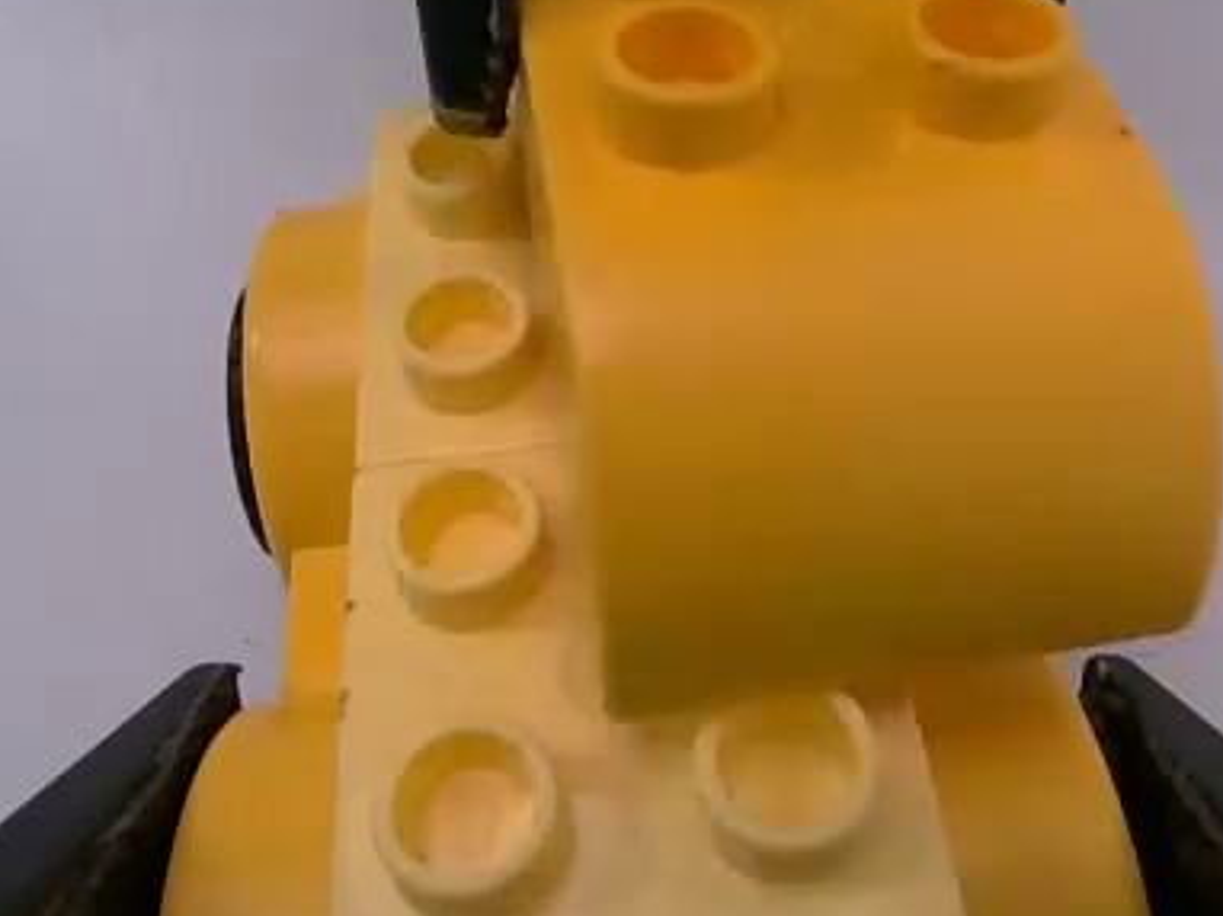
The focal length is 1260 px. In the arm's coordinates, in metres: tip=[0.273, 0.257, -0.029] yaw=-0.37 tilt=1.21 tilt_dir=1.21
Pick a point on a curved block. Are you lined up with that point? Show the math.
Curved block: at (904, 360)
Where the gripper would land if lowered vertically: (672, 737)
Error right in the picture ≈ 0.014 m
Error up in the picture ≈ 0.000 m
Picture right, in the arm's axes = (cos(yaw), sin(yaw)) = (cos(-0.37), sin(-0.37)) = (0.932, -0.362)
Picture up, in the arm's axes = (-sin(yaw), cos(yaw)) = (0.362, 0.932)
Move = error right × picture right + error up × picture up = 0.014 × (0.932, -0.362) + 0.000 × (0.362, 0.932) = (0.013, -0.005) m
Goal = tip + move = (0.273, 0.257) + (0.013, -0.005) = (0.286, 0.252) m
Distance to move = √(0.013² + (-0.005)²) = 0.014 m
Lined up (within 0.02 m)? 0.014 < 0.02, so yes
